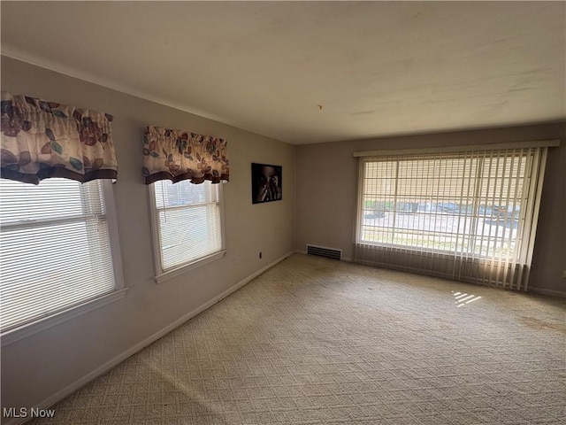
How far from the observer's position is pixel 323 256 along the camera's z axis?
181 inches

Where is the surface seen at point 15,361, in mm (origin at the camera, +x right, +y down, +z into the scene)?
(-1654, 921, 1418)

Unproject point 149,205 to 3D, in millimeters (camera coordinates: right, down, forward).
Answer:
(-1210, -60, 2086)

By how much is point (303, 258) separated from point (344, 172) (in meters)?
1.82

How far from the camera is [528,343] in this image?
7.07 feet

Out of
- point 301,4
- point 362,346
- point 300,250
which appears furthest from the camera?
point 300,250

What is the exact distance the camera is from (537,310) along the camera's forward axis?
8.83 ft

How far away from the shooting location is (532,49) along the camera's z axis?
129cm

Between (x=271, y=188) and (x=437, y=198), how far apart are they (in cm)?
259

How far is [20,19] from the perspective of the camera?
1060 mm

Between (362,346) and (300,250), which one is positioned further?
(300,250)

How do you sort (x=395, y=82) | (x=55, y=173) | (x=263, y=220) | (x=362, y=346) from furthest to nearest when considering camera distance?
1. (x=263, y=220)
2. (x=362, y=346)
3. (x=395, y=82)
4. (x=55, y=173)

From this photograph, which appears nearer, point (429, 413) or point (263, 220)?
point (429, 413)

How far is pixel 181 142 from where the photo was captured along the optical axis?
88.0 inches

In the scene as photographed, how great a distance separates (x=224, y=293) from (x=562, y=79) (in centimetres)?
373

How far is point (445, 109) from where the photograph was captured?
2.36 m

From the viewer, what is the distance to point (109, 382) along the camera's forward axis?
69.2 inches

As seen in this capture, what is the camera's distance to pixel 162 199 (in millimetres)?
2201

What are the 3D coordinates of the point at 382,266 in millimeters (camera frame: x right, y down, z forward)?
(1757, 960, 4051)

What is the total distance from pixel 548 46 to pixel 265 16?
1556 millimetres

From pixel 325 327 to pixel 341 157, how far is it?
291cm

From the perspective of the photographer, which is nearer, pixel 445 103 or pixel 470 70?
pixel 470 70

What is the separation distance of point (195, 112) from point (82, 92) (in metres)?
0.97
